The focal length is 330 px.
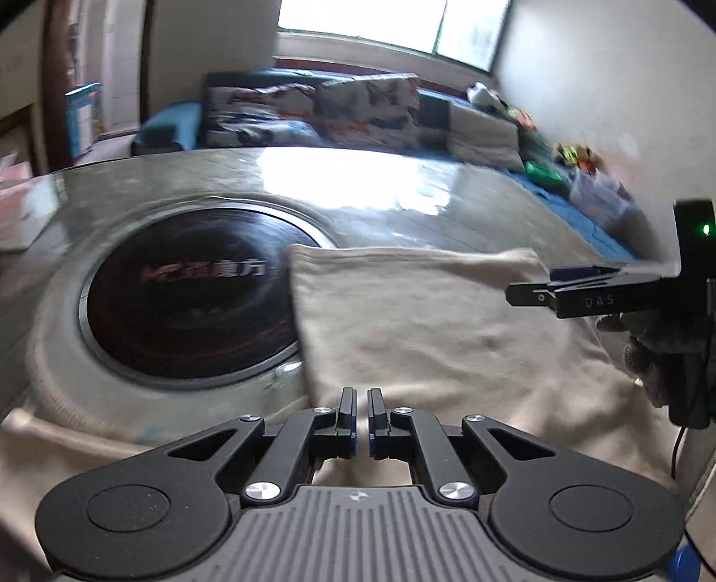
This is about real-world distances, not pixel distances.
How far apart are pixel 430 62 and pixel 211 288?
2846 mm

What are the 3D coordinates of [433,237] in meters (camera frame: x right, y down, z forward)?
(0.086, -0.089, 0.365)

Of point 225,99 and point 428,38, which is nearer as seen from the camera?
point 225,99

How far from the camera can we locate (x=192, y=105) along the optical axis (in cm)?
125.8

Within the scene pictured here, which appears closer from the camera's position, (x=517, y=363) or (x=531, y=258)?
(x=517, y=363)

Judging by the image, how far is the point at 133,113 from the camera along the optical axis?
101.81 inches

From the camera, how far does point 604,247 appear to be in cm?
131.1

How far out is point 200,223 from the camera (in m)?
0.31

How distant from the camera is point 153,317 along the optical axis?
0.699 feet

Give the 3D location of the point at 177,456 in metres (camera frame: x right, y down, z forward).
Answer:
(-0.047, 0.037, 0.071)

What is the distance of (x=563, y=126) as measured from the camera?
1795 millimetres

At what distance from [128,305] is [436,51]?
9.926ft

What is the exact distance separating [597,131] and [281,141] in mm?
2025

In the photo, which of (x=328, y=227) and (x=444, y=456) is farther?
(x=328, y=227)

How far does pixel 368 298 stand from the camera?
0.26 m

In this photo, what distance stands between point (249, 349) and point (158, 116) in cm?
146.3

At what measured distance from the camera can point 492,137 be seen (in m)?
1.86

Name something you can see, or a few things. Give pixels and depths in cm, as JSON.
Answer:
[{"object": "dark inset hotplate", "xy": [187, 296], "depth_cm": 23.5}, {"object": "cream garment", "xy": [415, 322], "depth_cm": 24.8}]
